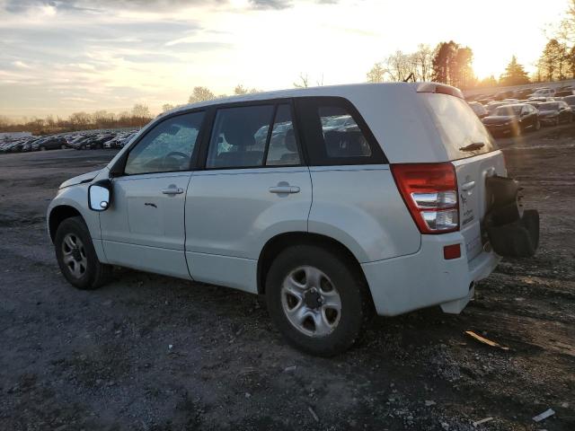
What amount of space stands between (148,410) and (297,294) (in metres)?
1.20

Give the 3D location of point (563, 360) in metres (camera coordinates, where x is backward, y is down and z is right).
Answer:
(-3.07, 0.95, 1.81)

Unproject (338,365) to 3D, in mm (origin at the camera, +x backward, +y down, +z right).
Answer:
(-3195, 1021, 347)

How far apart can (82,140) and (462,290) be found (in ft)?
203

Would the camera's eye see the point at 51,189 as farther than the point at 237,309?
Yes

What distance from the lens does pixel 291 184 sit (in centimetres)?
316

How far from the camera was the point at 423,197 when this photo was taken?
2770 mm

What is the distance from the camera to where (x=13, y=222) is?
909 centimetres

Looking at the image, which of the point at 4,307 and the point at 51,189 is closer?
the point at 4,307

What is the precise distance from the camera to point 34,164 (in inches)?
1196

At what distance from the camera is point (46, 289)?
503cm

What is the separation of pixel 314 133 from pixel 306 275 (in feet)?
3.21

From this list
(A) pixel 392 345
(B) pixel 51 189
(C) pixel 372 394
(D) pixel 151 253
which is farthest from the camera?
(B) pixel 51 189

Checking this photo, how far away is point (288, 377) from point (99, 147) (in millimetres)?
55813

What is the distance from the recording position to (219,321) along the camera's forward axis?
403cm

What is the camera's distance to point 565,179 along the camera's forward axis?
10.3m

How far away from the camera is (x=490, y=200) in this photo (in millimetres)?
3367

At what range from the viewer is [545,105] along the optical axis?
28.6 metres

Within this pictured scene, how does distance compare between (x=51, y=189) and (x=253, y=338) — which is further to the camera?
(x=51, y=189)

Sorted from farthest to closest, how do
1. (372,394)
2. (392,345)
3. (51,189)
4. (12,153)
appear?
(12,153) → (51,189) → (392,345) → (372,394)

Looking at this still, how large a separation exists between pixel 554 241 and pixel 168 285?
4.55 meters

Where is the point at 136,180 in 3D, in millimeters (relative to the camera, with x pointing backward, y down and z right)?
(-4188, -318, -1354)

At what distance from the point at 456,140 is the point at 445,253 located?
81 centimetres
